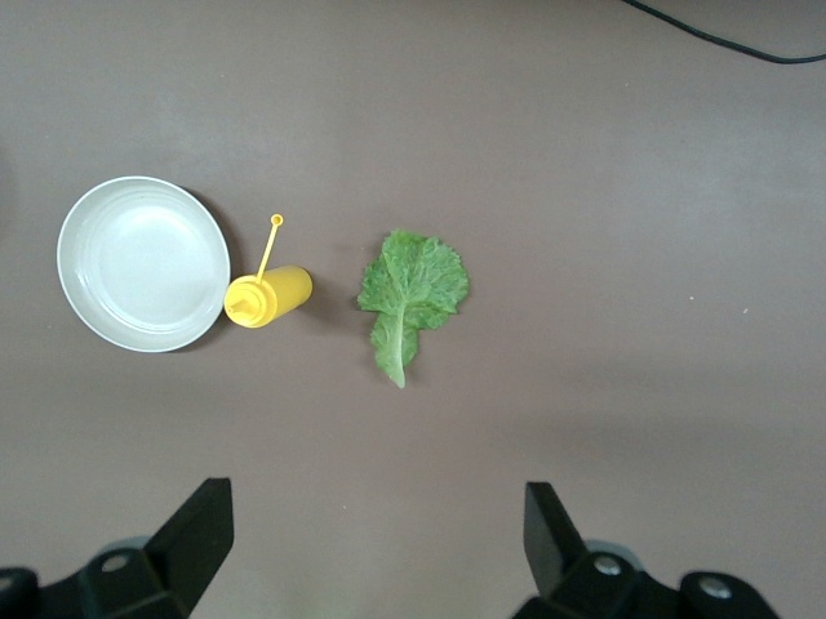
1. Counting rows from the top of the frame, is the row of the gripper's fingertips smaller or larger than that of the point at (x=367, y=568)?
smaller
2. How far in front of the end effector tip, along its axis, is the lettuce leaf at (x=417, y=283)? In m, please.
approx. 0.404 m
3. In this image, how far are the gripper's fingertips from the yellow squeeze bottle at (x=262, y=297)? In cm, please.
approx. 30.7 cm
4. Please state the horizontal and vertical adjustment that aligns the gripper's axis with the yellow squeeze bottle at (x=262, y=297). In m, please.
left by 0.121 m / up by 0.041 m
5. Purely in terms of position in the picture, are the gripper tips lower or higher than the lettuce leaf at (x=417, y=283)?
lower
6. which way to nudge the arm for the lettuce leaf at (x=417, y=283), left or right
right
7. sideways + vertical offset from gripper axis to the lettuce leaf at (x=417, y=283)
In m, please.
right by 0.016 m / up by 0.045 m
